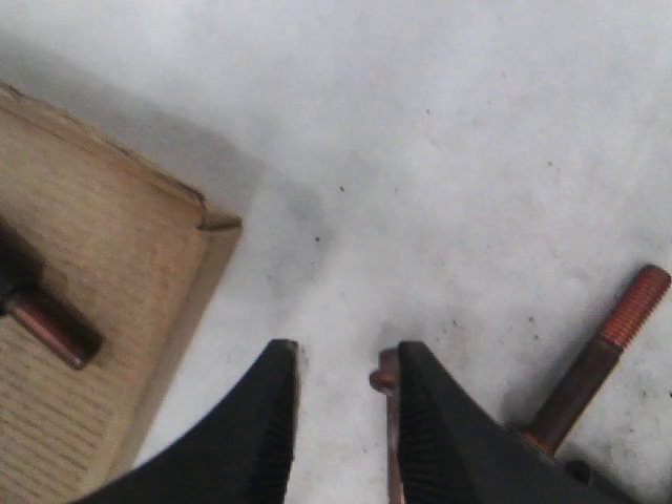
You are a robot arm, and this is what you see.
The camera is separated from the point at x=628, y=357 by 16.6 centimetres.
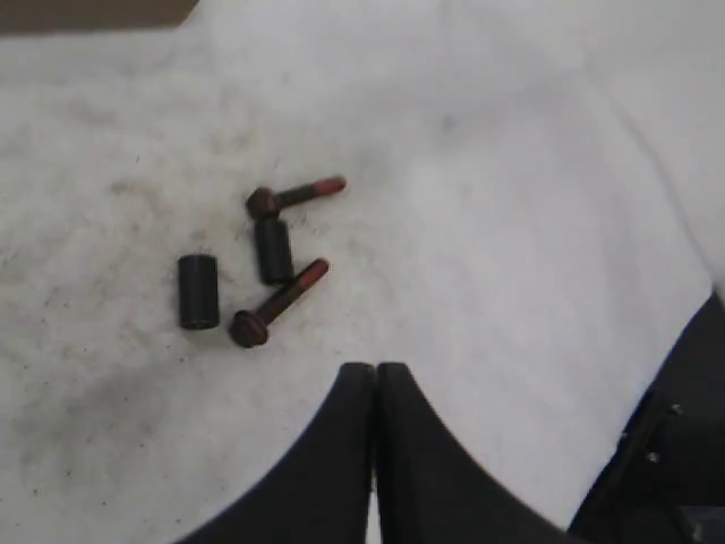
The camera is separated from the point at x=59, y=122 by 26.1 centimetres.
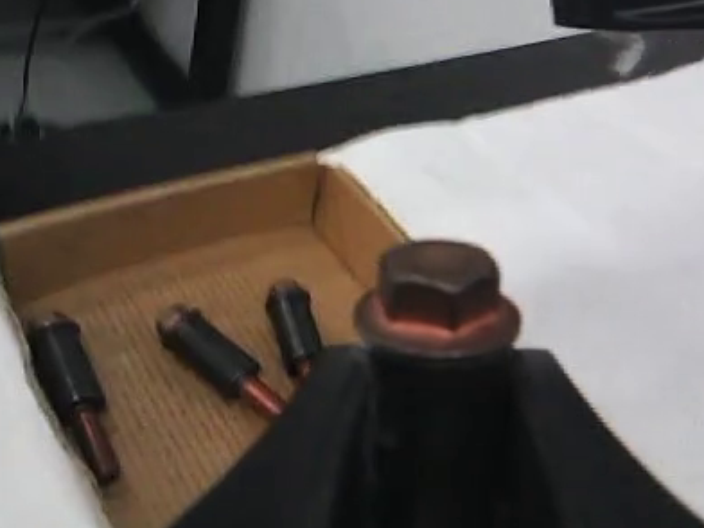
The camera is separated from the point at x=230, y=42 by 157.6 centimetres.
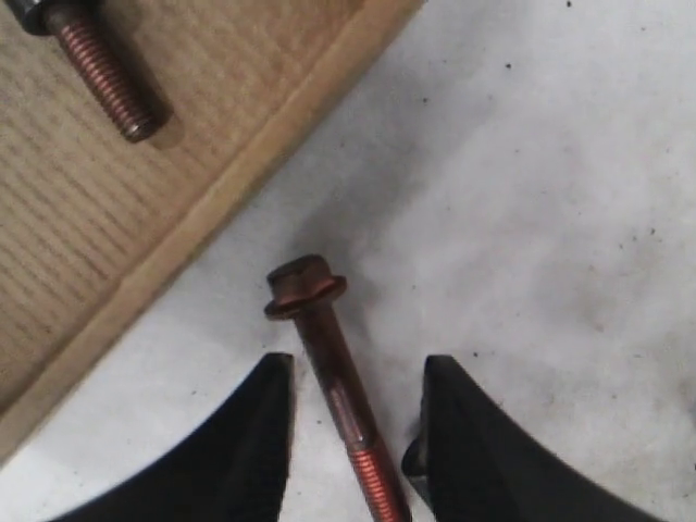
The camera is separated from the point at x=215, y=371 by 14.0 centimetres.
